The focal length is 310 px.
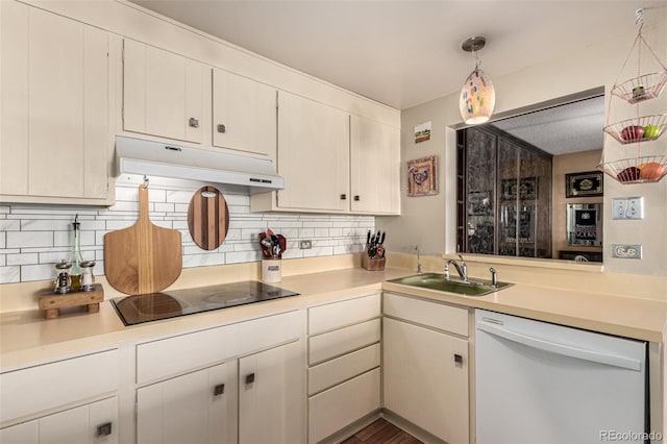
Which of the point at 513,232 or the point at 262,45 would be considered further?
the point at 513,232

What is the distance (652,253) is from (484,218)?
116 centimetres

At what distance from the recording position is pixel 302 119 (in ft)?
6.81

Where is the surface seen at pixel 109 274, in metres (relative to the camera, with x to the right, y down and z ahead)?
(-1.14, 0.27, 1.59)

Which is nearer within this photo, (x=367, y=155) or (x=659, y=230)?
(x=659, y=230)

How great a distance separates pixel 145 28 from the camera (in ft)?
4.87

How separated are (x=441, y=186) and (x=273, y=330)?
65.5 inches

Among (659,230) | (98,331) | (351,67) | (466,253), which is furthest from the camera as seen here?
(466,253)

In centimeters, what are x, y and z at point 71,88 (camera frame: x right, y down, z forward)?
(-110, -56, 132)

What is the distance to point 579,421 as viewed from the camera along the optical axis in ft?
4.24

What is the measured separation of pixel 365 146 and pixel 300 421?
1879 millimetres

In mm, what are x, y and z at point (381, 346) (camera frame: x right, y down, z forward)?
(316, 813, 2049)

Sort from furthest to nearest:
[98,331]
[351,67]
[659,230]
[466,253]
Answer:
[466,253]
[351,67]
[659,230]
[98,331]

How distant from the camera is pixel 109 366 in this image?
3.69 feet

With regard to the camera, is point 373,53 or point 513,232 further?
point 513,232

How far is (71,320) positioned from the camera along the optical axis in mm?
1256

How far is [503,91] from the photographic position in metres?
2.09

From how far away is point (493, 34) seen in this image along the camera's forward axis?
1642 mm

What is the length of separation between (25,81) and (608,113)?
2722 mm

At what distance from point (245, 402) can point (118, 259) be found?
0.97 metres

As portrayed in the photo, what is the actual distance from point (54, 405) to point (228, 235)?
45.3 inches

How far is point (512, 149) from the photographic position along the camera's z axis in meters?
2.96

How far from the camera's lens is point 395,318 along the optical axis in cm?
199
